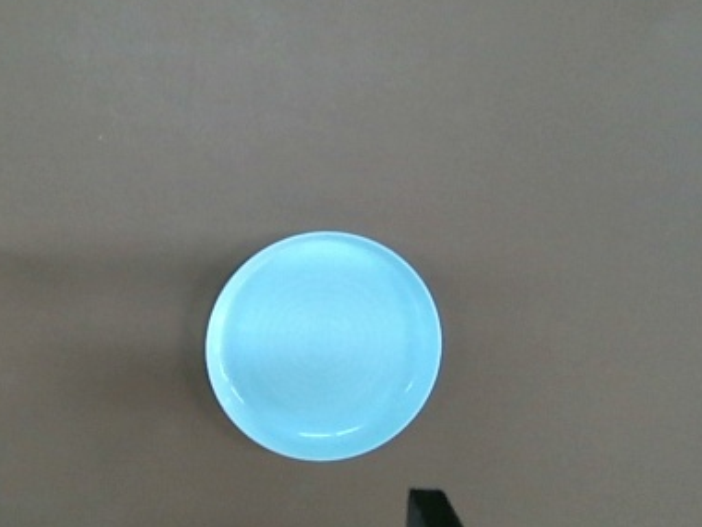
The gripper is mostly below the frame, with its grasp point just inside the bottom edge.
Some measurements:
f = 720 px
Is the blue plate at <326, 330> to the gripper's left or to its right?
Pretty sure it's right.
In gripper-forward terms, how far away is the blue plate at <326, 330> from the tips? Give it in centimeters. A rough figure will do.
40 centimeters in the pointing direction.
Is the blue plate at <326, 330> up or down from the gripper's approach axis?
Move down.
